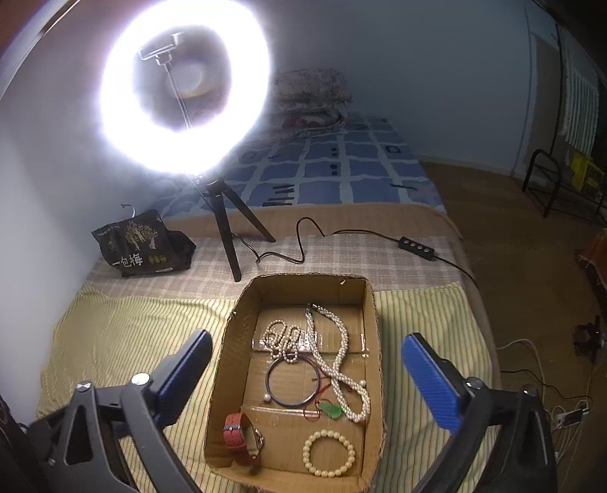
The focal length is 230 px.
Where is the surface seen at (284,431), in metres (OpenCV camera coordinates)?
(-0.025, 0.201, 0.228)

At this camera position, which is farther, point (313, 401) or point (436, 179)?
point (436, 179)

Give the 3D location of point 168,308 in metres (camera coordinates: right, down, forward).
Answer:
(-0.257, 0.085, 0.381)

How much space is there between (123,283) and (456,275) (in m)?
0.719

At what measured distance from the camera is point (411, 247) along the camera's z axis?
1.305ft

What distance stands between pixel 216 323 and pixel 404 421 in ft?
1.018

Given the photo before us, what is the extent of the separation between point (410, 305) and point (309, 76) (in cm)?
95.9

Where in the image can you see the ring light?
(185,87)

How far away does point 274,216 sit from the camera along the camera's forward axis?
529 mm

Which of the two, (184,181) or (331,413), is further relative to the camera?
(184,181)

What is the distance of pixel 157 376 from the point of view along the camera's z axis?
67 mm

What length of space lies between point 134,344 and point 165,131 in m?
0.372

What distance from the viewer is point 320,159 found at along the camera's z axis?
2.544 ft

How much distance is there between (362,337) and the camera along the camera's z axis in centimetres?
30.0

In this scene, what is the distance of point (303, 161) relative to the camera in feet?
2.550

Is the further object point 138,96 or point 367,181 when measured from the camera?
point 367,181

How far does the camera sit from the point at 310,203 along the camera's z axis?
0.566 m

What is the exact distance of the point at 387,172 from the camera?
0.663m
